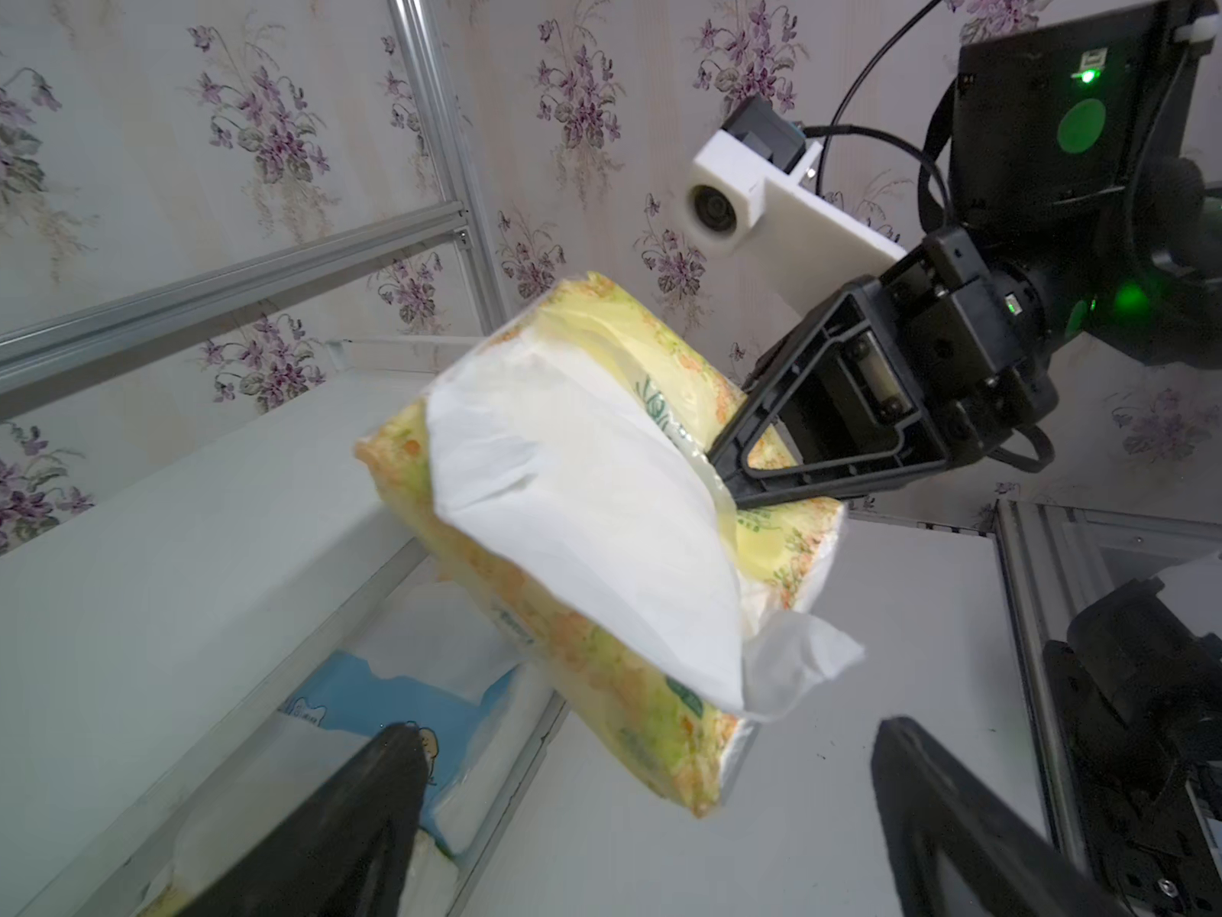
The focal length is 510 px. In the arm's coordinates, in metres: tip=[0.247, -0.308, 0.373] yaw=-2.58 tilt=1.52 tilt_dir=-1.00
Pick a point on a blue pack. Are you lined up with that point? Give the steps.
Blue pack: at (403, 698)
Where the gripper would land if lowered straight down: (669, 830)
Gap right in the image ~ -0.152 m
Gap up in the image ~ 0.122 m
Image right, in the arm's axes = (cos(yaw), sin(yaw)) = (cos(-2.58), sin(-2.58)) = (-0.846, -0.533)
Image up, in the arm's axes = (-sin(yaw), cos(yaw)) = (0.533, -0.846)
Move = gap right * image right + gap up * image up = -0.152 * (-0.846, -0.533) + 0.122 * (0.533, -0.846) = (0.194, -0.022) m
Goal = tip + move = (0.247, -0.308) + (0.194, -0.022) = (0.441, -0.330) m
Distance to move = sqrt(0.194**2 + (-0.022)**2) = 0.195 m
Lined up (within 0.02 m)? 0.195 >= 0.02, so no
